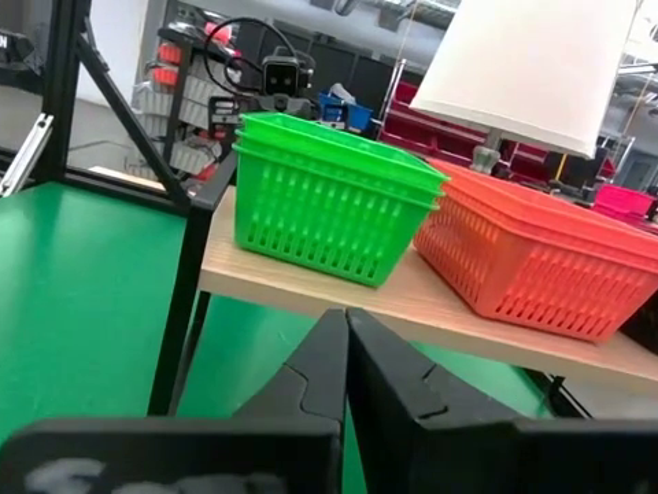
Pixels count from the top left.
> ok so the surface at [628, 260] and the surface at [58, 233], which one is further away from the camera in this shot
surface at [58, 233]
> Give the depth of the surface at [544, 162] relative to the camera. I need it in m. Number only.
3.118
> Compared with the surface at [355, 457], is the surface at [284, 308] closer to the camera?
Yes.
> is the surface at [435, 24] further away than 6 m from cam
No.
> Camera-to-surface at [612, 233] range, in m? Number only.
0.237
